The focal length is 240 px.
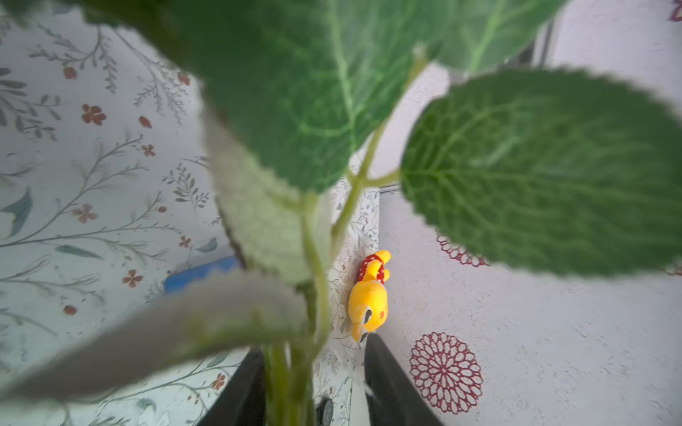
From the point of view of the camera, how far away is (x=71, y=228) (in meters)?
0.18

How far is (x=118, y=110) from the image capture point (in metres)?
0.21

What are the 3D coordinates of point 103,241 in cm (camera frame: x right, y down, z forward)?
(-17.9, 2.3, 19.4)

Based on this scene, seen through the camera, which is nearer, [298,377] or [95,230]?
[298,377]

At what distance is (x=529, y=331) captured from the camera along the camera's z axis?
0.56 metres

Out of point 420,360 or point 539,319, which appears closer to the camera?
point 539,319

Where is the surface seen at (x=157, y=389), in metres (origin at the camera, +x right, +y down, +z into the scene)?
(-0.148, 0.150, 0.213)

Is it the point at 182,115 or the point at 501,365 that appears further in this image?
the point at 501,365

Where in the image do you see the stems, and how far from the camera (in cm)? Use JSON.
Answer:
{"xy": [291, 384], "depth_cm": 6.3}

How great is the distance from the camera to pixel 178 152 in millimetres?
253

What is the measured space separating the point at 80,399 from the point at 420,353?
2.284ft

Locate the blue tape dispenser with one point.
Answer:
(200, 275)

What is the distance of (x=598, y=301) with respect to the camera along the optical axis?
0.52 meters

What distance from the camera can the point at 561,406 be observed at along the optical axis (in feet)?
1.62

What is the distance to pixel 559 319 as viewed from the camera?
536mm

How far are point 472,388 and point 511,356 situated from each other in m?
0.12

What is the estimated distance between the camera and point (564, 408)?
19.37 inches

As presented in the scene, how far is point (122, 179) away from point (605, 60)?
77.4cm

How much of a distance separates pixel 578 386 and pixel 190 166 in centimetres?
80.7
